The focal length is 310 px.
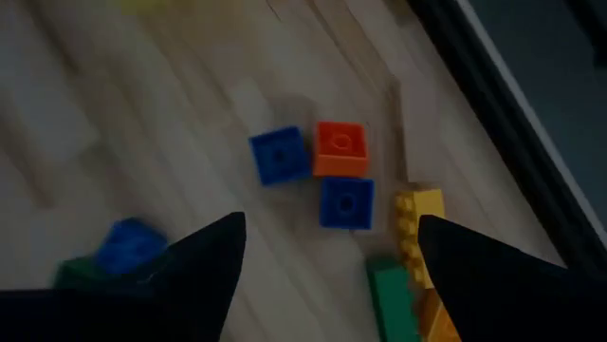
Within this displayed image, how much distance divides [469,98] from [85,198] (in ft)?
0.970

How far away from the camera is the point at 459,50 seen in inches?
8.70

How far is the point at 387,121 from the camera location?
23.3cm

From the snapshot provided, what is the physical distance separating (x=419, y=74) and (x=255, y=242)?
177 mm

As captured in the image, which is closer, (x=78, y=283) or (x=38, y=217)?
(x=78, y=283)

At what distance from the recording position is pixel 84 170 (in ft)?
0.742

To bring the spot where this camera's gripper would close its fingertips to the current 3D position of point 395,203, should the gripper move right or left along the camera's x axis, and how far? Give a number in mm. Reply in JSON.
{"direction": "right", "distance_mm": 54}

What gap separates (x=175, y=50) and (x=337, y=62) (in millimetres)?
121

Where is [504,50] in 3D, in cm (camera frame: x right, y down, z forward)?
(14.3, -8.8, 22.2)

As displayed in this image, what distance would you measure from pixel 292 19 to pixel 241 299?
0.698 feet

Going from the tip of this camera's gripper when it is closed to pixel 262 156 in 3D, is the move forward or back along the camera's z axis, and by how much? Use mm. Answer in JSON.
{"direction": "forward", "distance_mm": 85}

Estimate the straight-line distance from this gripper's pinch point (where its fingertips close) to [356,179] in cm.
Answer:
8.9

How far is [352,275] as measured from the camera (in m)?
0.232

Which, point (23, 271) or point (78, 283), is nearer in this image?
point (78, 283)

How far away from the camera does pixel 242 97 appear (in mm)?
230

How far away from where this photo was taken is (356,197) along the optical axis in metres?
0.196

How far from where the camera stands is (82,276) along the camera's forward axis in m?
0.202

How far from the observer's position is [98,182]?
0.226m

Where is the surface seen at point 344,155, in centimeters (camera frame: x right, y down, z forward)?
(2.3, -1.1, 19.2)

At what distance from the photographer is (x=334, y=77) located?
0.232 m

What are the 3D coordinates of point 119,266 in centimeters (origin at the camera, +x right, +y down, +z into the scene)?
(-12.6, 6.3, 20.6)

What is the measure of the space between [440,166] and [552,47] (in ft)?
0.408

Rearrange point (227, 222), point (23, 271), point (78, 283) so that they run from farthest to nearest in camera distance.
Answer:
point (23, 271), point (78, 283), point (227, 222)

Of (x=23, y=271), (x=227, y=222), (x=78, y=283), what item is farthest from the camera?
(x=23, y=271)

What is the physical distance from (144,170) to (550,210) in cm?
30.1

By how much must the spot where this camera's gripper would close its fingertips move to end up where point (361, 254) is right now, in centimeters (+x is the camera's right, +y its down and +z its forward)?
(3.1, 4.2, 12.3)
